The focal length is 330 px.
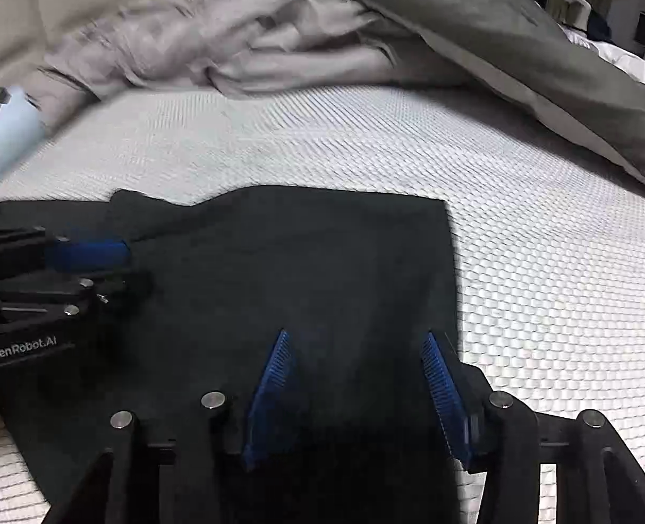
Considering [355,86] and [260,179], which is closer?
[260,179]

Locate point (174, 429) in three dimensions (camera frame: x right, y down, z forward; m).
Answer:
(-0.038, 0.041, 0.068)

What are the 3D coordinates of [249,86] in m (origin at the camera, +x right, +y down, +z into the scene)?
(-0.138, -0.311, 0.518)

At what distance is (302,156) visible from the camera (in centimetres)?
35.5

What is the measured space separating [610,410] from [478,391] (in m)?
0.184

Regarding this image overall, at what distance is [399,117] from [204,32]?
0.423m

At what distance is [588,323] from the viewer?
0.631 feet

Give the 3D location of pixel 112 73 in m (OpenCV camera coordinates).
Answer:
(-0.523, -0.441, 0.570)

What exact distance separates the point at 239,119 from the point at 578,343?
0.486 m

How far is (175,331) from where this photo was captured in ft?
0.550

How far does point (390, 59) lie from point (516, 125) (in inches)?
9.88

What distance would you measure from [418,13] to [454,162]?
25.6cm

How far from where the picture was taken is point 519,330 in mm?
197

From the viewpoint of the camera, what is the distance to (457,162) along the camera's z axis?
336 mm

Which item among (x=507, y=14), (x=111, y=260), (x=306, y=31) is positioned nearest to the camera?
(x=111, y=260)

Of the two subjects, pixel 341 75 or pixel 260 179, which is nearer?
pixel 260 179

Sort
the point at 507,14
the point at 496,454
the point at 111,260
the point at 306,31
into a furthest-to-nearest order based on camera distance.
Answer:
the point at 306,31 > the point at 507,14 > the point at 111,260 > the point at 496,454

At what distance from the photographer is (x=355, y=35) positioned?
1.567 feet

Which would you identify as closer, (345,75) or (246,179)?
(246,179)

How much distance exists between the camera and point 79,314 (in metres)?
0.107

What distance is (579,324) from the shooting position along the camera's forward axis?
193mm

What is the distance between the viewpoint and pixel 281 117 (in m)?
0.433

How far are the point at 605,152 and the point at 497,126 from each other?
0.576ft
